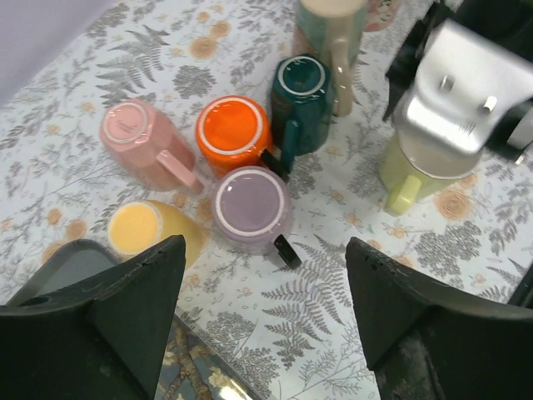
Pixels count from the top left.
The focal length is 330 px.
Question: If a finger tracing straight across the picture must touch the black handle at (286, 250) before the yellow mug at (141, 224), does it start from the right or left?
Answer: right

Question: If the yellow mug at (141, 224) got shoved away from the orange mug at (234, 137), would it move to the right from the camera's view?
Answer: no

